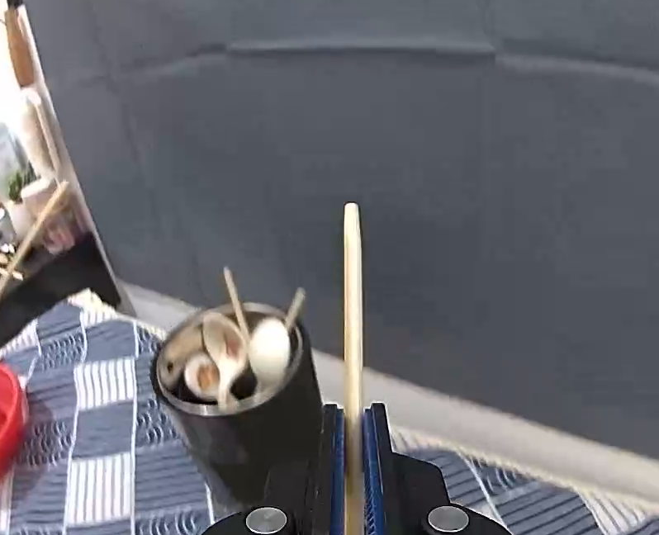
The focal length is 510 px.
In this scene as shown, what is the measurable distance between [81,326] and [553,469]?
0.574 metres

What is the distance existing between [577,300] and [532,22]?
0.182 m

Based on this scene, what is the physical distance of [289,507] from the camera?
0.084 meters

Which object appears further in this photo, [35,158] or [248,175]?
[35,158]

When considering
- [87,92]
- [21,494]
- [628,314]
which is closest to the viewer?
[628,314]

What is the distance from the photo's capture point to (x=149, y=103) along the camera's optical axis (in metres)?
0.462

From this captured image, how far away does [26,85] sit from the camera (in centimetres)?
57.2

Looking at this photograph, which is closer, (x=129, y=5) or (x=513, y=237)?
(x=513, y=237)

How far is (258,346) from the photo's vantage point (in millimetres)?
334

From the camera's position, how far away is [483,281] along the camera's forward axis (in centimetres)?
35.4

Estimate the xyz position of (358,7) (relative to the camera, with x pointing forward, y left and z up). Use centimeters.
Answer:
(29.4, -1.8, 16.5)

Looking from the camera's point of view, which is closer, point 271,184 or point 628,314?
point 628,314

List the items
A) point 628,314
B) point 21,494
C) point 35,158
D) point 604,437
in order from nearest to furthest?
point 628,314 < point 604,437 < point 21,494 < point 35,158

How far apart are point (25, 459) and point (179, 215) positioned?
0.317 metres

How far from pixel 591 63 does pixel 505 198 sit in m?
0.105

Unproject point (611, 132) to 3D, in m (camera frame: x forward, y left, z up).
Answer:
(0.244, -0.155, 0.077)

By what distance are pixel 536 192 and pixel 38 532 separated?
49.8 cm

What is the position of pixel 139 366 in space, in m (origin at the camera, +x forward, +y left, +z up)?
(0.541, 0.215, -0.111)

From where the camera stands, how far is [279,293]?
50.3cm

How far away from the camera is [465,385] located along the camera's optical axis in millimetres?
424

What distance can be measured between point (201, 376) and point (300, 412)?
85 mm

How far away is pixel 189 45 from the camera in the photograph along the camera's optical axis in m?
0.391

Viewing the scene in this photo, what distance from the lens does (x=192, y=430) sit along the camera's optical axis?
28.9 centimetres
